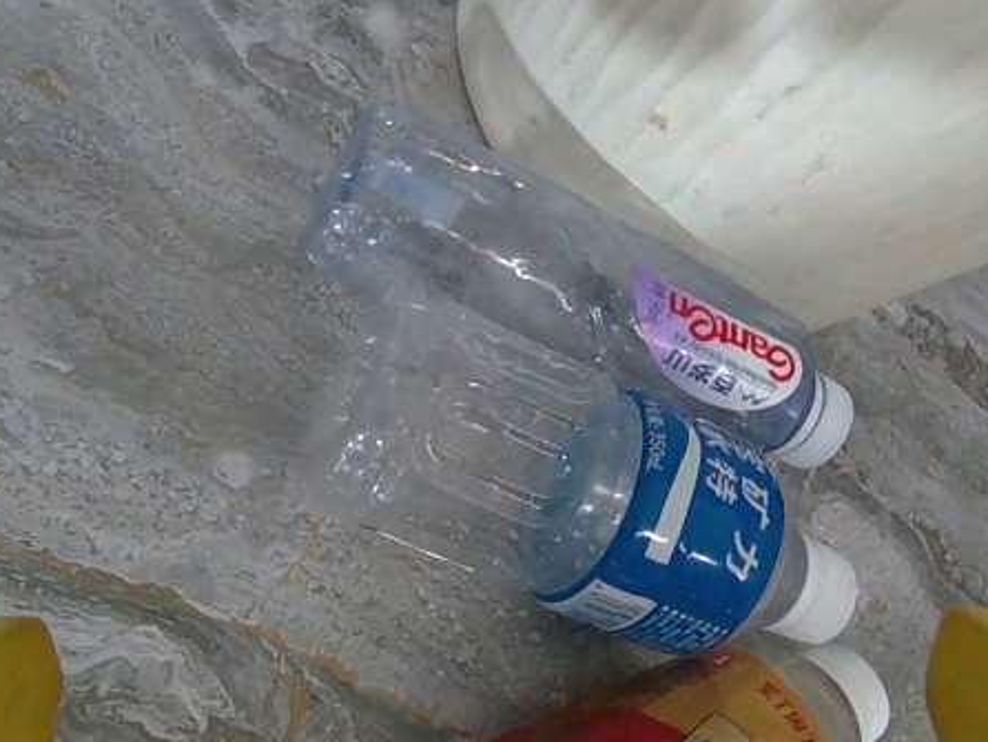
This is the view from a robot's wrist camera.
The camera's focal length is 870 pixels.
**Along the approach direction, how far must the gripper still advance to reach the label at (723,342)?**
roughly 15.9 centimetres

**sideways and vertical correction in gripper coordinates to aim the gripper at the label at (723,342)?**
right 6.9 centimetres / down 3.9 centimetres

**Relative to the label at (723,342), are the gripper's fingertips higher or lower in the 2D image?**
lower

